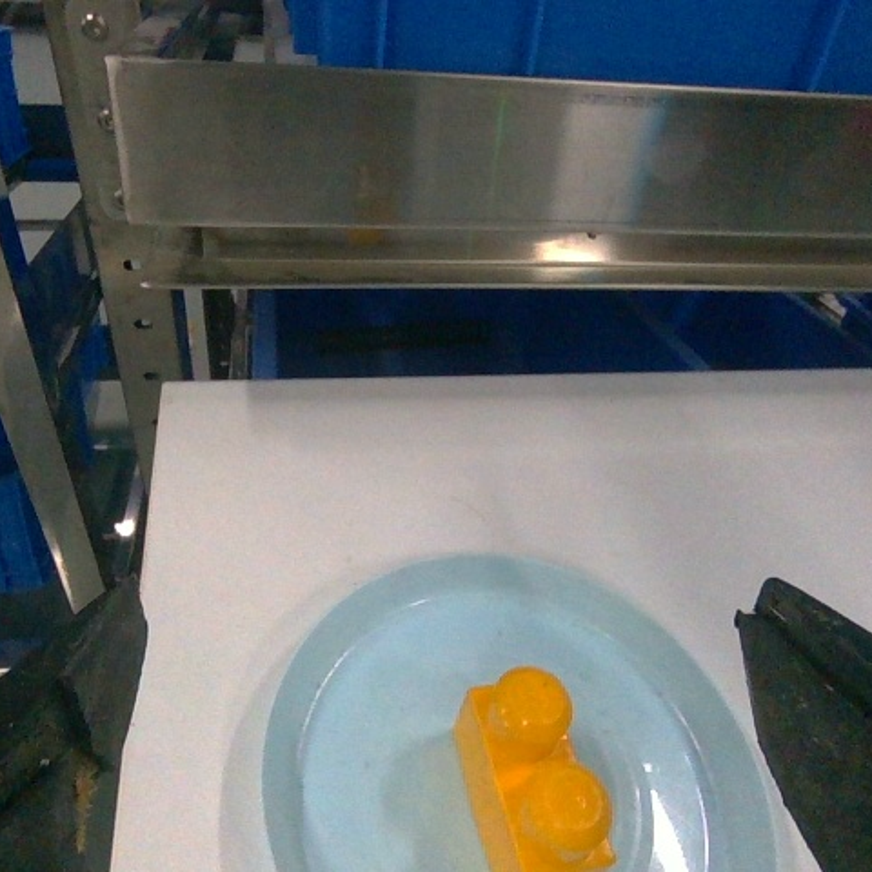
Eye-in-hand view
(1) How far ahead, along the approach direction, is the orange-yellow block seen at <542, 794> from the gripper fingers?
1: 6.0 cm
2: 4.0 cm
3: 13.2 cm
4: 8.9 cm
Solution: 1
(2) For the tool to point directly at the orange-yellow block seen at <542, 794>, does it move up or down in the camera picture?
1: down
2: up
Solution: 1
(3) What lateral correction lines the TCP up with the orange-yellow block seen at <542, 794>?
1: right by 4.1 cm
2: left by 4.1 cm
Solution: 1
